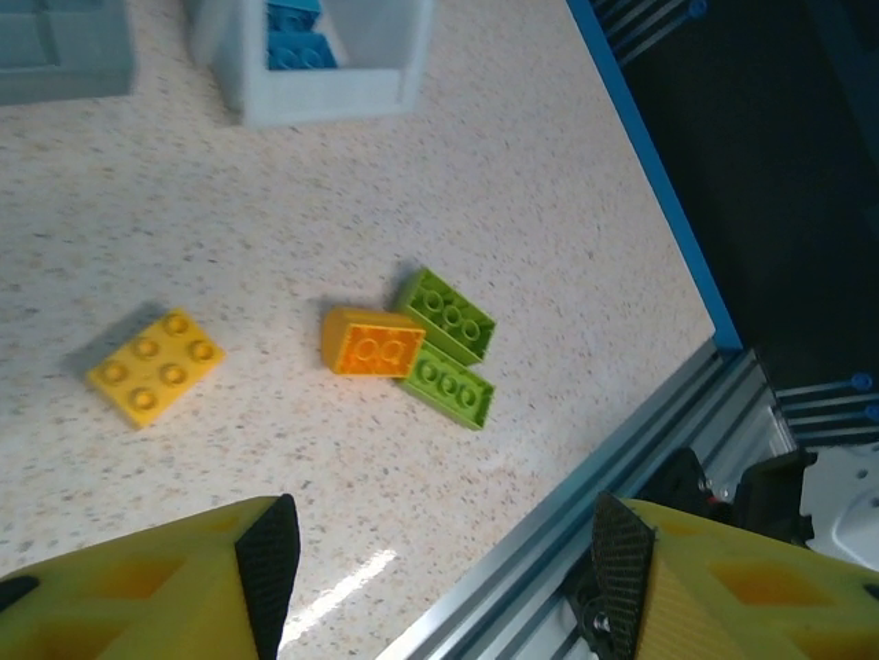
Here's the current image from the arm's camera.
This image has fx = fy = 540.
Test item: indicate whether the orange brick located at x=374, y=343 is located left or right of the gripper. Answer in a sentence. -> Relative to the end effector, the orange brick located at x=374, y=343 falls on the left.
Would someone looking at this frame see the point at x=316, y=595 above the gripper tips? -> No.
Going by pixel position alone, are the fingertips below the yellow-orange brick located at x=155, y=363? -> Yes.
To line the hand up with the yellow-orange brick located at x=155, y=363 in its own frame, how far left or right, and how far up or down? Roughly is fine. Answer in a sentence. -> The alignment correction needed for the yellow-orange brick located at x=155, y=363 in the gripper frame is 13 centimetres left and 5 centimetres down.
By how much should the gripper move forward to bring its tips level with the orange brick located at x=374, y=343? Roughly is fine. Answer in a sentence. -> Counting only the direction the gripper points, the orange brick located at x=374, y=343 is ahead of the jaw tips by 19 centimetres.
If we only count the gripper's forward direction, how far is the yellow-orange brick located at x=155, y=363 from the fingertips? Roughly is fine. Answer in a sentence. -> Along where the gripper points, the separation between its tips and the yellow-orange brick located at x=155, y=363 is 13 centimetres.
